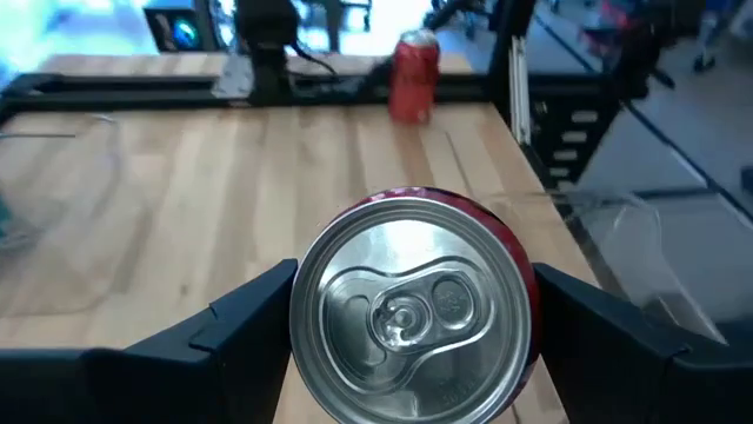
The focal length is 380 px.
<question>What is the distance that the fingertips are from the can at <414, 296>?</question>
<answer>Estimated at 25 mm.</answer>
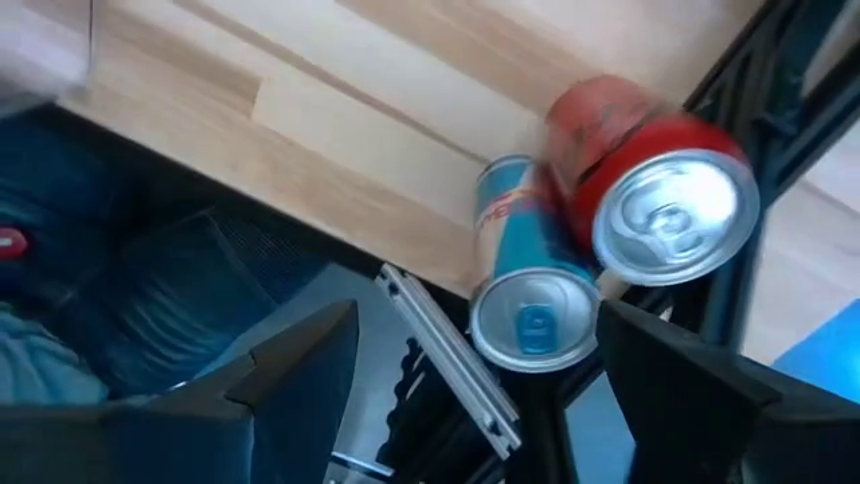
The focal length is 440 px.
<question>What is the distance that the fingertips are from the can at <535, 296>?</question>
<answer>Estimated at 65 mm.</answer>
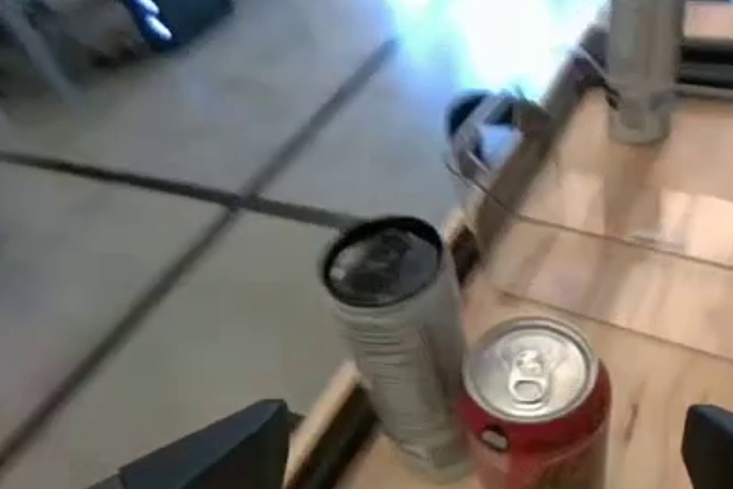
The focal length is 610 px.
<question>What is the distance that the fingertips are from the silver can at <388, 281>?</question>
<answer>Estimated at 149 mm.</answer>
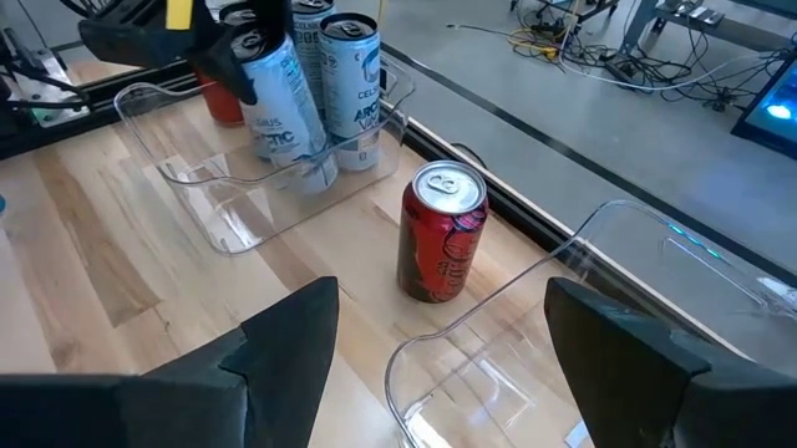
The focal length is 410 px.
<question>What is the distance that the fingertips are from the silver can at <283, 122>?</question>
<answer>Estimated at 282 mm.</answer>
